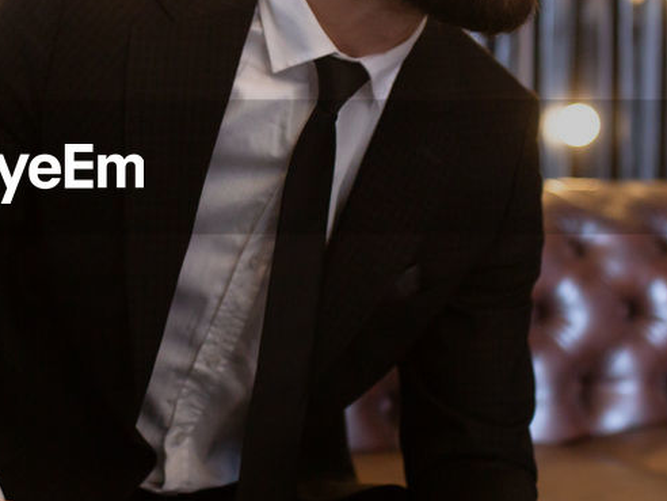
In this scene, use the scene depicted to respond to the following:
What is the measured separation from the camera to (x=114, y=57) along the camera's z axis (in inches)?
52.4

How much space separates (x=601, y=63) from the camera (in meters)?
3.00

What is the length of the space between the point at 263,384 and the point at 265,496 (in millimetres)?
119

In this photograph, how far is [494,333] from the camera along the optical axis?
1.45 metres

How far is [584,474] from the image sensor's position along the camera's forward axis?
2.06 meters

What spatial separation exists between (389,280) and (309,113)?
22cm

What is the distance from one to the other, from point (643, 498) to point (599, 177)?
1.28 metres

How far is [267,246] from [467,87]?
13.4 inches

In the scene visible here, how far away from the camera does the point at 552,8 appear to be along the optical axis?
2.91 meters

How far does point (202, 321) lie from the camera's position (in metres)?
1.36

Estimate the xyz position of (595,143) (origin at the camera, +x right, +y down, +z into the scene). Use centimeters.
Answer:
(65, -27, 302)

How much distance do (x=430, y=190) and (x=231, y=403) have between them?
1.14 feet

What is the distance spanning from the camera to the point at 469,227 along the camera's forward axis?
4.72 ft

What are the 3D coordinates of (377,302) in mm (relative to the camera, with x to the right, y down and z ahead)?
(48, 58, 1374)

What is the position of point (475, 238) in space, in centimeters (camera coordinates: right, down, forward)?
(17, -2, 144)

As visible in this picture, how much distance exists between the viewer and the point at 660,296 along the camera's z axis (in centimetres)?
250

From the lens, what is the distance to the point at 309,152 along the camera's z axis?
52.0 inches
